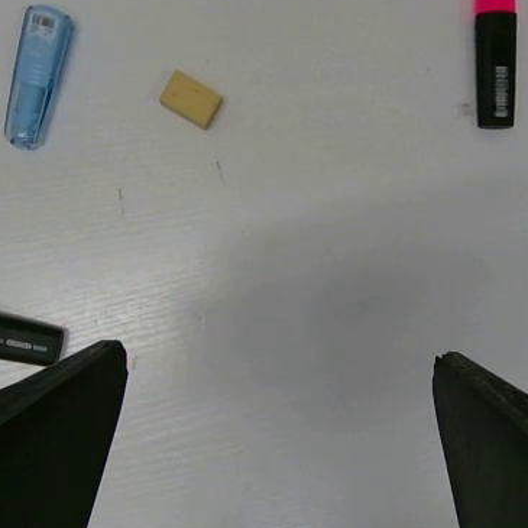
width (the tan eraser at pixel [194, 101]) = 2.3 centimetres
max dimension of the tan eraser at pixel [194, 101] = 3.4 centimetres
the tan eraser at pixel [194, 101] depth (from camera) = 34.7 centimetres
